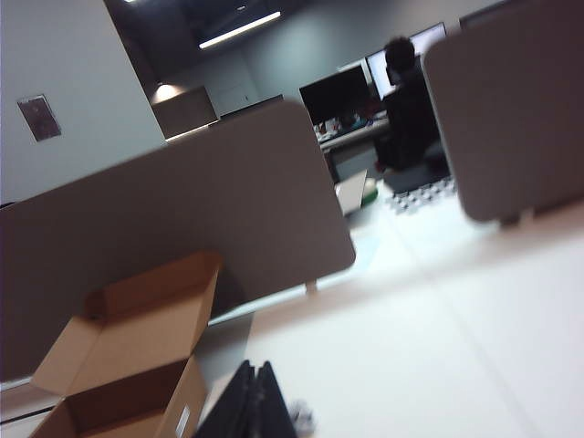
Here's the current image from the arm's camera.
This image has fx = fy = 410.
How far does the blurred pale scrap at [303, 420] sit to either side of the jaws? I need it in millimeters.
11 millimeters to the right
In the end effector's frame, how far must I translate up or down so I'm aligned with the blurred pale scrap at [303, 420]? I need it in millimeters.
341 millimeters down
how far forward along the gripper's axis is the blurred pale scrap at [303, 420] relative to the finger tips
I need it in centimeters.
approximately 20.8 centimeters
